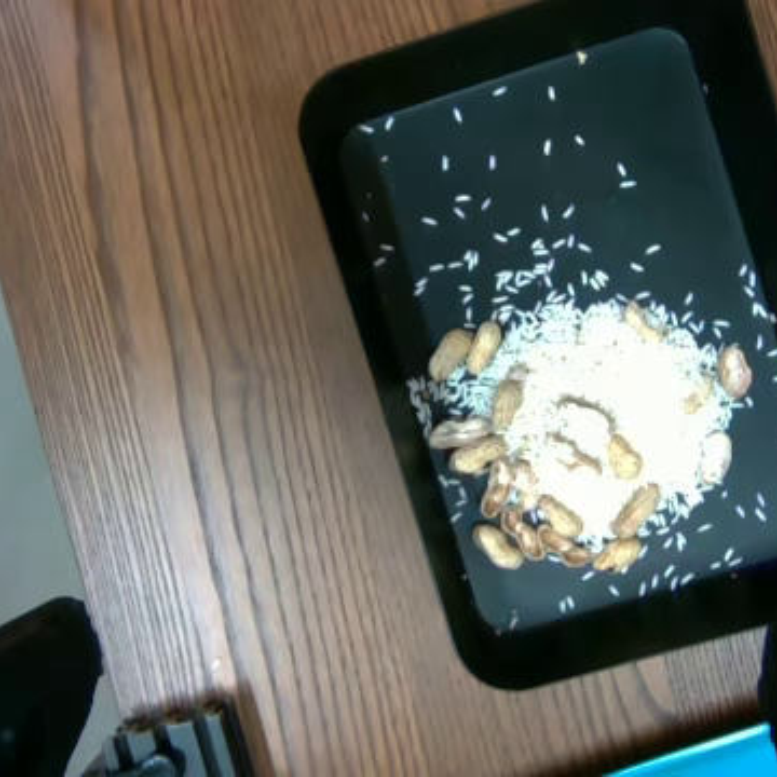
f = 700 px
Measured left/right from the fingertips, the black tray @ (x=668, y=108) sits 0.108 meters right.
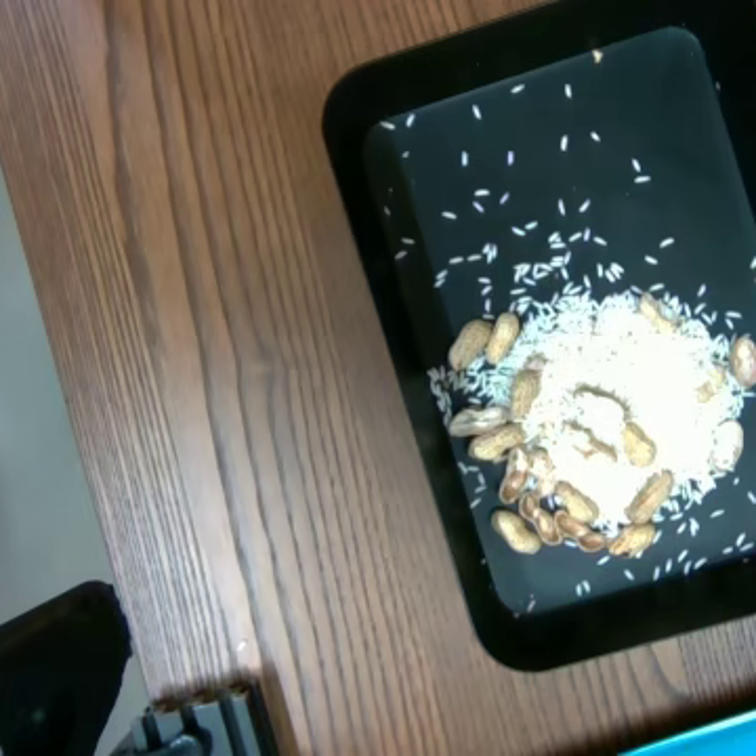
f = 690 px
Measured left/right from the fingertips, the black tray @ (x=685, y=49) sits 0.109 meters right.
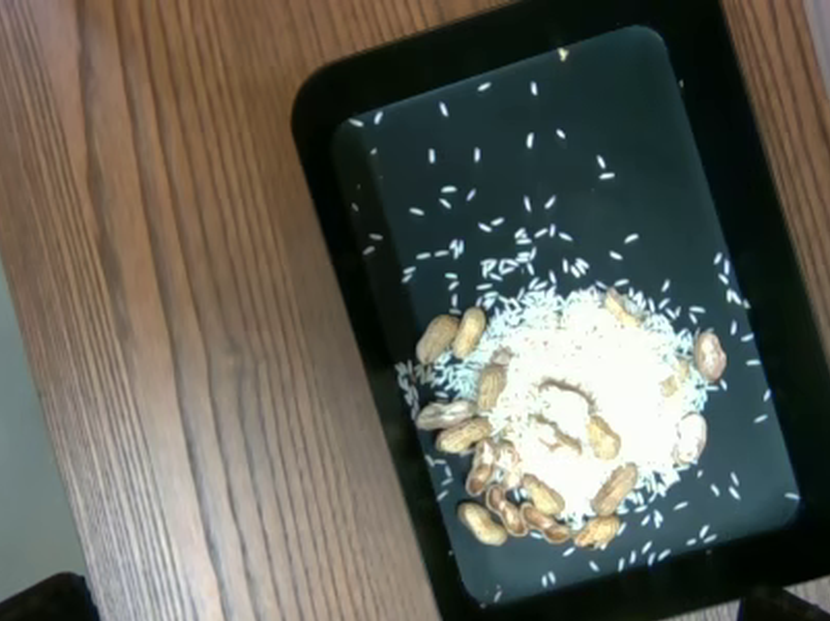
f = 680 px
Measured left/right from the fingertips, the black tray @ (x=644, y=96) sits 0.108 meters right.
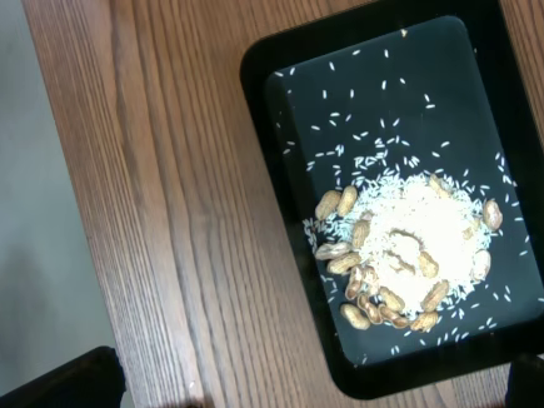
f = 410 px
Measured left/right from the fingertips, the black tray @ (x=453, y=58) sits 0.108 meters right.
